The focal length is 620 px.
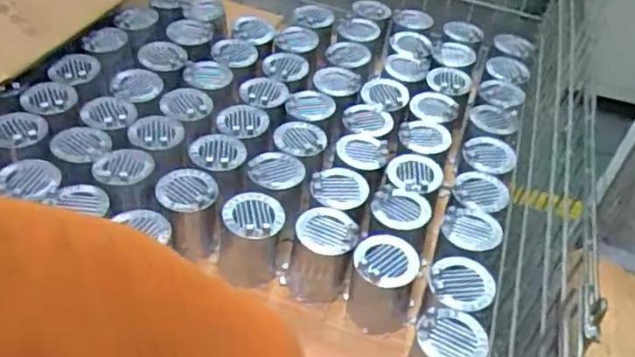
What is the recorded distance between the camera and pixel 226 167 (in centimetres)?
94.5

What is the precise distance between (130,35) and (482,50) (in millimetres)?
713

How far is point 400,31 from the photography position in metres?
1.295

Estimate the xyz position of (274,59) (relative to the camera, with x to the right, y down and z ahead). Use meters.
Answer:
(-0.084, -0.229, 1.197)

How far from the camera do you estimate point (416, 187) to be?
95.4 centimetres

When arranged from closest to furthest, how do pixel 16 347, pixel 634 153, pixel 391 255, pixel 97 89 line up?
pixel 16 347, pixel 634 153, pixel 391 255, pixel 97 89

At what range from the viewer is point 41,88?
3.361ft

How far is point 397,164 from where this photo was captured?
3.275 ft

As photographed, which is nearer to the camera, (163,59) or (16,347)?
(16,347)

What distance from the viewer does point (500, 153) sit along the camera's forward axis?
1036 mm

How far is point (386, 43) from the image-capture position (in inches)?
48.47

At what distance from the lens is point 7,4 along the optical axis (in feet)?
3.441

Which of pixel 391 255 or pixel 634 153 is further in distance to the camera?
pixel 391 255

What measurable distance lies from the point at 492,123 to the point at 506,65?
0.214 metres

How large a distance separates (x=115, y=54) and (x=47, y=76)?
0.434ft

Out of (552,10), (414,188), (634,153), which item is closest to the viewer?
(634,153)

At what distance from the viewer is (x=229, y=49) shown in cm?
118.9

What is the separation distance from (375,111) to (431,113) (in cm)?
10.5

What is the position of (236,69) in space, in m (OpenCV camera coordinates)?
(-0.156, -0.209, 1.193)

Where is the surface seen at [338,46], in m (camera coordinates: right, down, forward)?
(0.041, -0.263, 1.239)

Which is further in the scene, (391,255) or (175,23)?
(175,23)

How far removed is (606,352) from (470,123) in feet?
1.959

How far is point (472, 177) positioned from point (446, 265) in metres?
0.196
